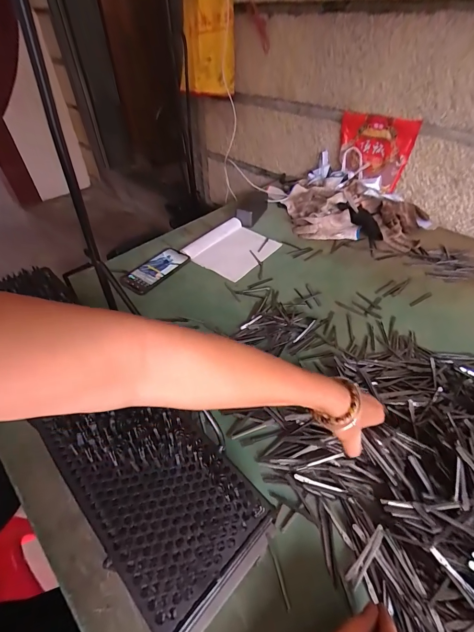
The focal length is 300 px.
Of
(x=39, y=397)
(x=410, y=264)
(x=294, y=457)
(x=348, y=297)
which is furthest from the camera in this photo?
(x=410, y=264)

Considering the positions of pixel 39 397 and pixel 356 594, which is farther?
pixel 356 594

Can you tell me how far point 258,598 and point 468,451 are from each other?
0.282 meters

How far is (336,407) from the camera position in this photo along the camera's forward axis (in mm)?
326

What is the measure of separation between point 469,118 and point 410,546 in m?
0.886

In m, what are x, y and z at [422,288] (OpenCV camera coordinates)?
(0.406, -0.059, 0.665)

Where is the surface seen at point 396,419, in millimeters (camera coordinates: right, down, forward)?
(228, 148, 433)

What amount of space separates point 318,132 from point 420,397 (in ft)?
2.830

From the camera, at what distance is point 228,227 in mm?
826

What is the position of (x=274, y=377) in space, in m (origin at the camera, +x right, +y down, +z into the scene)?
(0.036, 0.059, 0.295)

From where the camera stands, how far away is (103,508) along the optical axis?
31.6 centimetres

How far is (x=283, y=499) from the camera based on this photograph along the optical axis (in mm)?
378

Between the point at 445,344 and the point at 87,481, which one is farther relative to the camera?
the point at 445,344

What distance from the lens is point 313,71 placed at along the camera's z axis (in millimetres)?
852

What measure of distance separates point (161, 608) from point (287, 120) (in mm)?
1176

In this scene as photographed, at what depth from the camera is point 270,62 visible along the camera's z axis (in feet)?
2.969

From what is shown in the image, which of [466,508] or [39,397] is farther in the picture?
[466,508]

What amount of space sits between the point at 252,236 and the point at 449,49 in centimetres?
59.4

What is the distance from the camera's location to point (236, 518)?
310 millimetres

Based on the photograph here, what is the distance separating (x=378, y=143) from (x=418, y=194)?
7.17 inches

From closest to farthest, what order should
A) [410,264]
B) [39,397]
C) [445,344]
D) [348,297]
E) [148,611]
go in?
[39,397] < [148,611] < [445,344] < [348,297] < [410,264]

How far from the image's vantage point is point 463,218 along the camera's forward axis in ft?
2.653

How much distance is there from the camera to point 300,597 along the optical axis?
31.5cm
